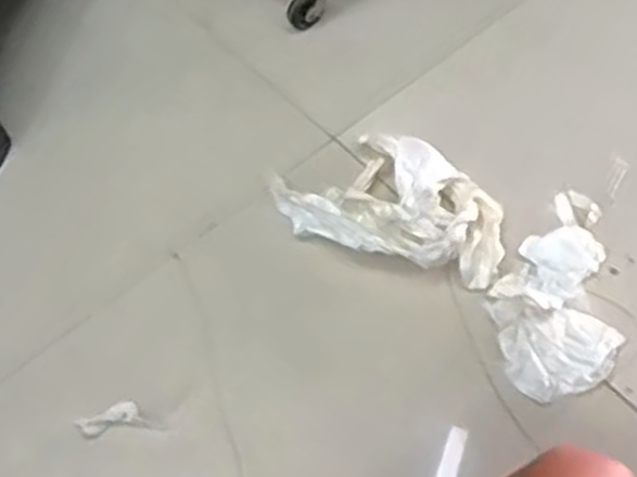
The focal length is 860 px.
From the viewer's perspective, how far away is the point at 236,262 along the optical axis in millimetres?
1087

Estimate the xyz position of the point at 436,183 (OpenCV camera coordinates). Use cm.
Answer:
(14.5, -6.7, 105.1)

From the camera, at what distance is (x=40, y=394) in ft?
3.37

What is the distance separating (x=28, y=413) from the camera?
40.10 inches

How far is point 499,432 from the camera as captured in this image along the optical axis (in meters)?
0.94

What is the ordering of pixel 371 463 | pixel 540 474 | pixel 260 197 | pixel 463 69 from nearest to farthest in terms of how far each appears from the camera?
pixel 540 474
pixel 371 463
pixel 260 197
pixel 463 69

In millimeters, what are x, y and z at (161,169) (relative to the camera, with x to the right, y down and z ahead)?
(-206, -91, 1131)

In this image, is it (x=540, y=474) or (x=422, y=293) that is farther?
(x=422, y=293)

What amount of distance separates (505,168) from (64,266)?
0.58 metres

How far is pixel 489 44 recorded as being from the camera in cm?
124.5

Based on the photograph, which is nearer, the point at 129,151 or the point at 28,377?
the point at 28,377

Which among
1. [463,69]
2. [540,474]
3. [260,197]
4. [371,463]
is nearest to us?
[540,474]

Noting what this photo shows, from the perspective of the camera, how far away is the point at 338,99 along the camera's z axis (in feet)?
4.14

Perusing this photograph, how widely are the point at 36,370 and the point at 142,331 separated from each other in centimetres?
13.0

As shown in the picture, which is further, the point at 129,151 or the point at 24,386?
the point at 129,151

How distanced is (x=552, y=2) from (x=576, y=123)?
212 mm

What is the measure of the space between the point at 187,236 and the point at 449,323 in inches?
13.76

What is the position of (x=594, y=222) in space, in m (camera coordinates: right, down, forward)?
(0.341, -0.020, 1.062)

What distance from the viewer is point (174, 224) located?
110.8cm

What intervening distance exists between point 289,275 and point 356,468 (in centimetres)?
24.5

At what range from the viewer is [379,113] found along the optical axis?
1188mm

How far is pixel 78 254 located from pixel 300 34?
472 mm

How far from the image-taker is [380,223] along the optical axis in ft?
3.44
